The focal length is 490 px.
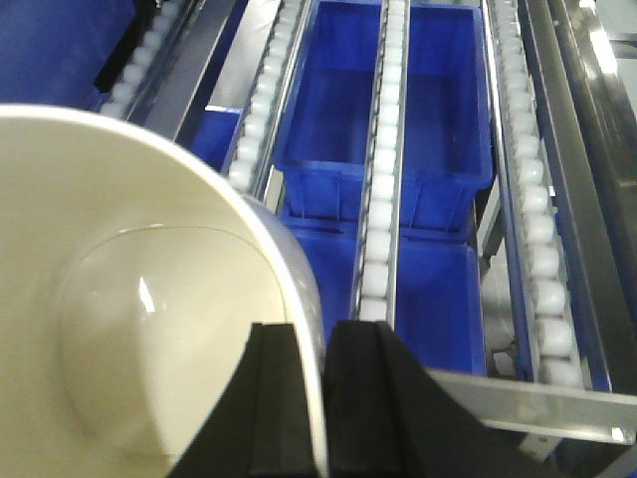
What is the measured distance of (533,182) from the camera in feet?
1.672

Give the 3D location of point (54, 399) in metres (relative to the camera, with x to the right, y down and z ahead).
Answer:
(-0.090, 0.060, 0.169)

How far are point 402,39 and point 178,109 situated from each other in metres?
0.307

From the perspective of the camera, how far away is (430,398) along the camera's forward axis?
0.084 metres

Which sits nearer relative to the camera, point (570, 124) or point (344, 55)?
point (570, 124)

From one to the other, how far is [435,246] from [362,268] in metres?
0.448

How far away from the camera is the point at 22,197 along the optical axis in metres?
0.147

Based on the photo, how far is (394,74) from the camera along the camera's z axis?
0.607 meters

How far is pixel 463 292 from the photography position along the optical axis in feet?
2.694

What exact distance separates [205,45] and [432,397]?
0.605 meters

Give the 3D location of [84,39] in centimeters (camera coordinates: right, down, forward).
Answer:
(-26.9, -21.2, 57.1)

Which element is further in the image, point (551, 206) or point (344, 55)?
point (344, 55)

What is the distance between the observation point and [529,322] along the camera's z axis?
43.0 cm

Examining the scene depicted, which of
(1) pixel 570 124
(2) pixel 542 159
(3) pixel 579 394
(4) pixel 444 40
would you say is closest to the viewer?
(3) pixel 579 394

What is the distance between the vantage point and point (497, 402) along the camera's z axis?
0.377 meters

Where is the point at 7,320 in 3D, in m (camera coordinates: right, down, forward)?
(-0.099, 0.031, 0.158)

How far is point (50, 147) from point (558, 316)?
422 millimetres

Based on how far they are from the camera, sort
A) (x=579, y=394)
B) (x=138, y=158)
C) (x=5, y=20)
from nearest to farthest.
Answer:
(x=138, y=158), (x=579, y=394), (x=5, y=20)

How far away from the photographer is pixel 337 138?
1.019 metres

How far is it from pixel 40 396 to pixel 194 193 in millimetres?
87

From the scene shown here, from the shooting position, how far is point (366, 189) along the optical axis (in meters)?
0.507

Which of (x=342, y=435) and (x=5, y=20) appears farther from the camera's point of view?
(x=5, y=20)

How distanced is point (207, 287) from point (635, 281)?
0.393 m
